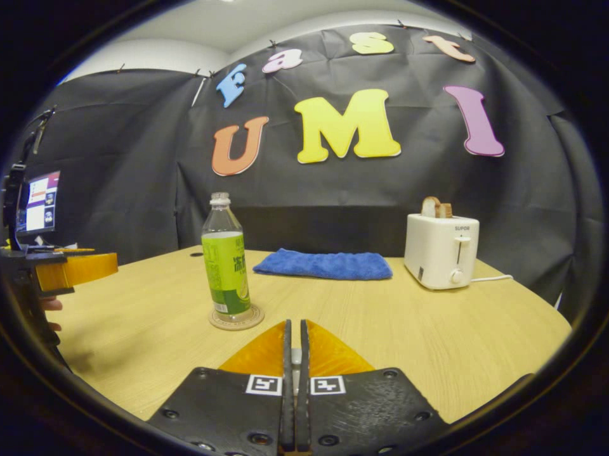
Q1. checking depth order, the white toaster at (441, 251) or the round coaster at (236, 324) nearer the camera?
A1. That would be the round coaster.

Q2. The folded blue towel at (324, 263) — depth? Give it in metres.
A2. 0.535 m, roughly.

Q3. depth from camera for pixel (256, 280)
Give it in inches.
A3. That's 18.2 in.

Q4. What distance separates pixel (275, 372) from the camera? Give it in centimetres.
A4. Around 7.2 cm.

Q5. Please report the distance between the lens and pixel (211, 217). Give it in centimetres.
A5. 26.2 cm from the camera.

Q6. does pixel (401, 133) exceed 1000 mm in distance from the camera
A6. No

